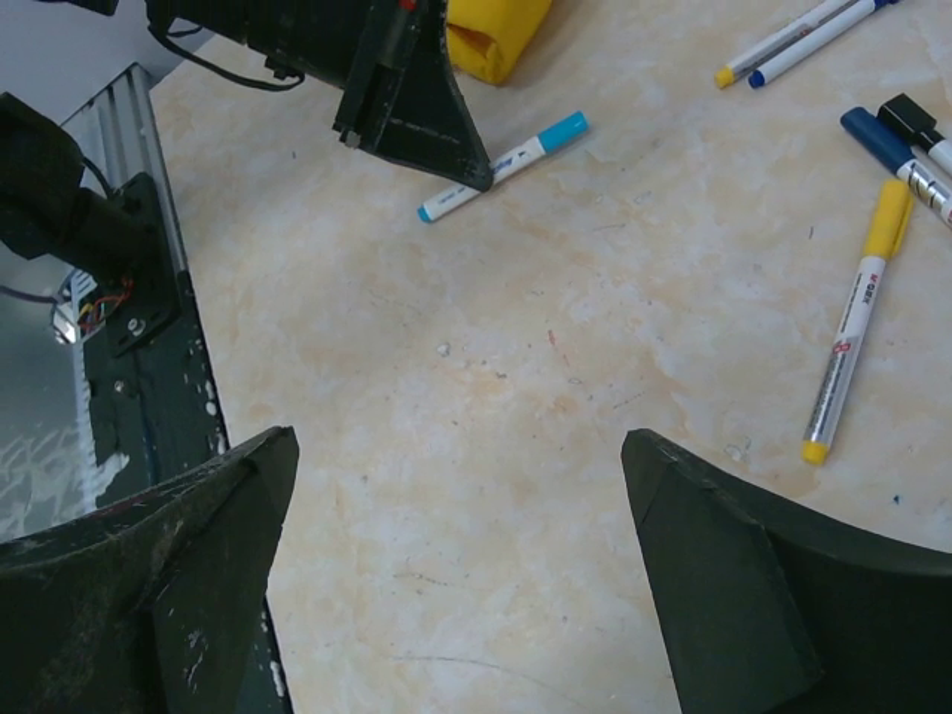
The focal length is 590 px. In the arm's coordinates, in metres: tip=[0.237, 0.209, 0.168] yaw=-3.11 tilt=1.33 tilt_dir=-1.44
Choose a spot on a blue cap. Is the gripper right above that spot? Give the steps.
Blue cap: at (864, 127)
Where the gripper would land: (588, 532)
Gap right in the picture ~ 0.160 m
Gap up in the picture ~ 0.184 m
Picture right, in the arm's axes = (cos(yaw), sin(yaw)) = (cos(-3.11), sin(-3.11)) = (-1.000, -0.032)
Picture up, in the arm's axes = (-sin(yaw), cos(yaw)) = (0.032, -1.000)
Move = gap right * picture right + gap up * picture up = 0.160 * (-1.000, -0.032) + 0.184 * (0.032, -1.000) = (-0.154, -0.189) m
New position = tip + move = (0.237, 0.209) + (-0.154, -0.189) = (0.083, 0.020) m
Distance to move = sqrt((-0.154)**2 + (-0.189)**2) = 0.244 m
Lined up (within 0.02 m)? 0.244 >= 0.02, so no
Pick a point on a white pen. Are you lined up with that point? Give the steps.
White pen: at (789, 63)
Where the gripper would land: (588, 532)
Gap right in the picture ~ 0.138 m
Gap up in the picture ~ 0.245 m
Picture right, in the arm's axes = (cos(yaw), sin(yaw)) = (cos(-3.11), sin(-3.11)) = (-1.000, -0.032)
Picture up, in the arm's axes = (-sin(yaw), cos(yaw)) = (0.032, -1.000)
Move = gap right * picture right + gap up * picture up = 0.138 * (-1.000, -0.032) + 0.245 * (0.032, -1.000) = (-0.130, -0.249) m
New position = tip + move = (0.237, 0.209) + (-0.130, -0.249) = (0.107, -0.040) m
Distance to move = sqrt((-0.130)**2 + (-0.249)**2) = 0.281 m
Lined up (within 0.02 m)? 0.281 >= 0.02, so no
